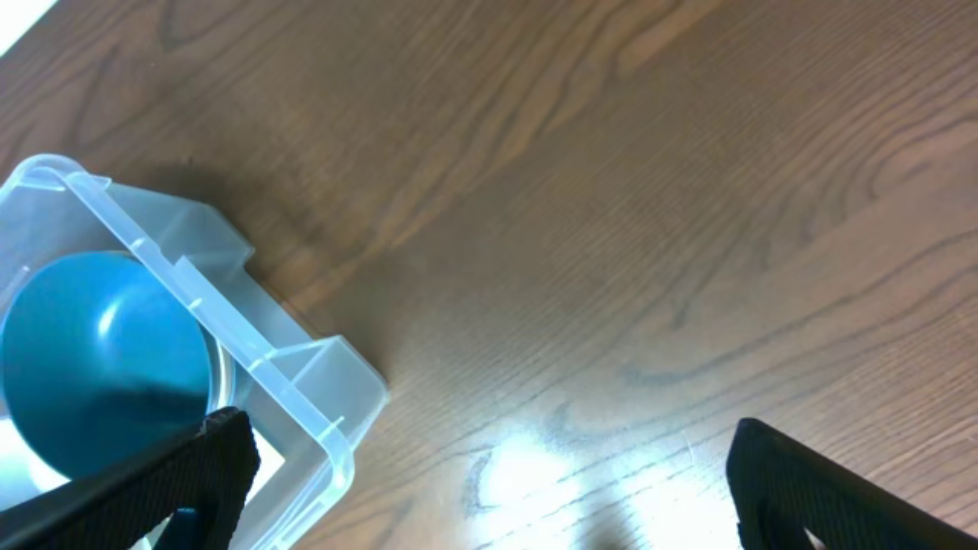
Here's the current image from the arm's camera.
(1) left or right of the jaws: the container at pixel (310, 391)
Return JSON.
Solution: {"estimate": "left"}
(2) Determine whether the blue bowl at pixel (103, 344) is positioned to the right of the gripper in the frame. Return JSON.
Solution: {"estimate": false}
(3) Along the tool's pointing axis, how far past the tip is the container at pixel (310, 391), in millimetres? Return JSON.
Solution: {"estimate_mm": 185}
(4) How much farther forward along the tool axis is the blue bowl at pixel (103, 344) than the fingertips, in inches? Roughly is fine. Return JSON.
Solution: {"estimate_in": 11}
